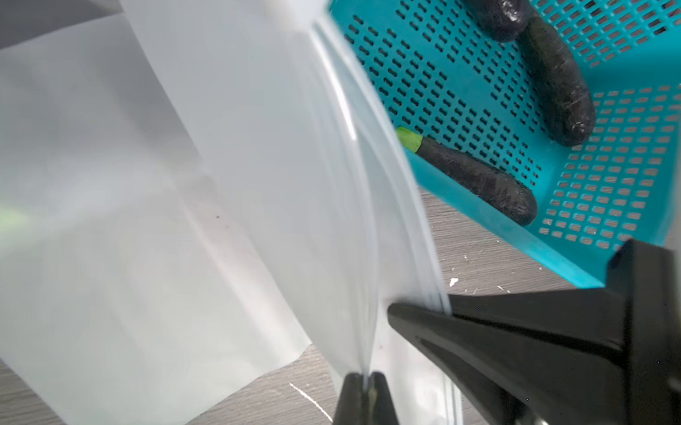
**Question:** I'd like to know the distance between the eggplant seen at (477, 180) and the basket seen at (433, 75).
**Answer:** About 4.0 inches.

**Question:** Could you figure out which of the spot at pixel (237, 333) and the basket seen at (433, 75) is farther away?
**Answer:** The basket seen at (433, 75).

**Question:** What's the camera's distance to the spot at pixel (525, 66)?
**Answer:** About 12.2 inches.

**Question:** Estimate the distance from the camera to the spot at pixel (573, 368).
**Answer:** About 3.1 inches.

